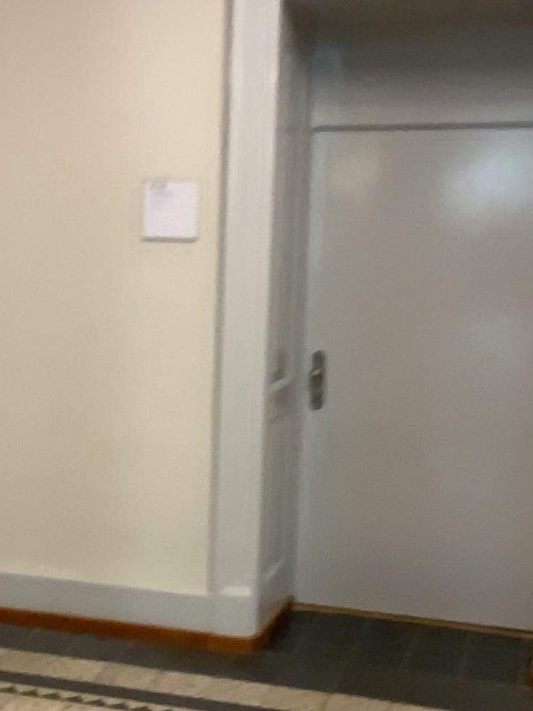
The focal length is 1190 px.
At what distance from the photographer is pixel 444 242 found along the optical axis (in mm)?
4760

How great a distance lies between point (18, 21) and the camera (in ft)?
14.5

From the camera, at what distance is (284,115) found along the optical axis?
167 inches

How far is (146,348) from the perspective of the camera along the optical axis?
4427 mm

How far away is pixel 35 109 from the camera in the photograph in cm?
445

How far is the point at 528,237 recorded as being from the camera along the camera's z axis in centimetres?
468

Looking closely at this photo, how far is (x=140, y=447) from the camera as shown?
4.47 m

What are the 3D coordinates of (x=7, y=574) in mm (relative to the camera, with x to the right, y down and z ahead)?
(-1029, 874, 4622)

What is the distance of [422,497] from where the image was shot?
16.0ft

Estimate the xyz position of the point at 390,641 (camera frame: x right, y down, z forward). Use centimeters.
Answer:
(48, 110, 458)

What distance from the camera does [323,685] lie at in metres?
4.02

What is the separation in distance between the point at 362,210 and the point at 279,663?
1811mm

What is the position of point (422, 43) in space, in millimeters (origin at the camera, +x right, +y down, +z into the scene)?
(587, -1179, 4660)
